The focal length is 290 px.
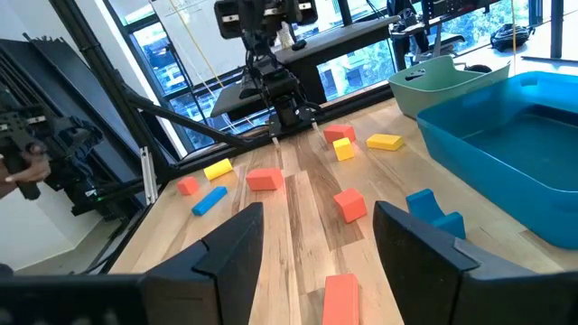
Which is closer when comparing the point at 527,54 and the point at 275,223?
the point at 275,223

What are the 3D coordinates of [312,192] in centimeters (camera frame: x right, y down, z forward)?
(3.0, 4.7, 48.1)

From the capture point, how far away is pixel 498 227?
0.971 feet

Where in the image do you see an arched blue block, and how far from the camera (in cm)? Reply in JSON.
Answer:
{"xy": [436, 214], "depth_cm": 32.2}

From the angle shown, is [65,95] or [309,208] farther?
[65,95]

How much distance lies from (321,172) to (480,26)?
3.995m

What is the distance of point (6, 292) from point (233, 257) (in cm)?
4.0

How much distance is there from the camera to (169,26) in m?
2.981

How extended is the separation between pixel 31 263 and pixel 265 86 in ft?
9.771

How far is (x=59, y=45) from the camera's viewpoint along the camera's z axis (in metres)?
2.591

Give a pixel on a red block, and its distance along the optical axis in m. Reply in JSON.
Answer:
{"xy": [350, 203], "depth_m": 0.370}

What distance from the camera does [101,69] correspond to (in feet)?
2.166

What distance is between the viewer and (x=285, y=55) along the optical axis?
1.155 meters

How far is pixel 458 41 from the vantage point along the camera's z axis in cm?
348.4

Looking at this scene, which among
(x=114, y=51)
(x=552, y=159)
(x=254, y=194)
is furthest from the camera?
(x=114, y=51)

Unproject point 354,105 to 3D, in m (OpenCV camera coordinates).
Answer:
(0.158, -0.153, 0.765)

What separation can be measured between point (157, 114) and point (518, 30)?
14.072 feet

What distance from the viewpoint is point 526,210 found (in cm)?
27.0

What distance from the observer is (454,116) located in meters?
0.448
